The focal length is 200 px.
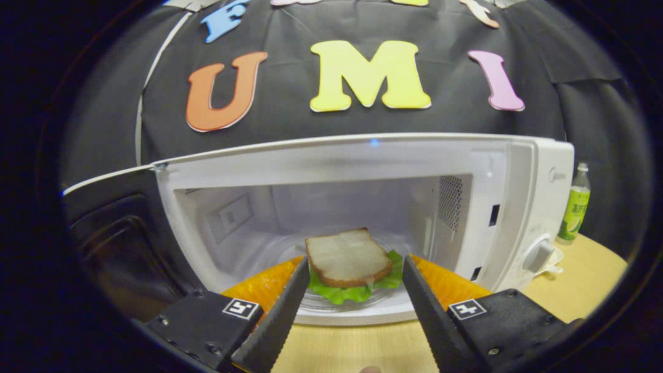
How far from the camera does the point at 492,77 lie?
1.339 ft

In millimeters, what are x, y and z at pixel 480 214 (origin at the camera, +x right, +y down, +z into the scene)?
(128, 29, 134)

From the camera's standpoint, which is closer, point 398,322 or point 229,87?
point 398,322

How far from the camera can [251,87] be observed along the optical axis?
0.478 metres

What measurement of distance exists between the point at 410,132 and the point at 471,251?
444 millimetres

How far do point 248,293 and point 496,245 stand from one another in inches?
8.29

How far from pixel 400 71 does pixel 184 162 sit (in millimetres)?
607

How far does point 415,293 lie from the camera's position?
0.333ft

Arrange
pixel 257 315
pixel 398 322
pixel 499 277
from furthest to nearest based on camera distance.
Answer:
pixel 398 322
pixel 499 277
pixel 257 315

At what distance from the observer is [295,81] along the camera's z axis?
50.0 centimetres

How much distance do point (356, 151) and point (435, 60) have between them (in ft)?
2.082

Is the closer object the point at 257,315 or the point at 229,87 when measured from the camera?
the point at 257,315

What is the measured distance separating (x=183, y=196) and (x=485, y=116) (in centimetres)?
76.2

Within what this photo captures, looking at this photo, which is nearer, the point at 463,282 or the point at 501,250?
the point at 463,282

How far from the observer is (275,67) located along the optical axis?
0.479 m

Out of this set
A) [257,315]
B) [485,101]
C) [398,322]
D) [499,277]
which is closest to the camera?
[257,315]

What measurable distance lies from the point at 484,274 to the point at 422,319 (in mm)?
129

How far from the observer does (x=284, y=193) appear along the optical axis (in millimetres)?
423

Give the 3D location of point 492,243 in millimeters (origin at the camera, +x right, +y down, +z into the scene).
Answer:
(154, 66, 135)

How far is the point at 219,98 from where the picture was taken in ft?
1.556

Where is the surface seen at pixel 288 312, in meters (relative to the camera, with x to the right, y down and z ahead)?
(-0.027, 0.082, 0.089)

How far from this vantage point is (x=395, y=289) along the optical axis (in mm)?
214

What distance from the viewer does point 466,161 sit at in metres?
0.122
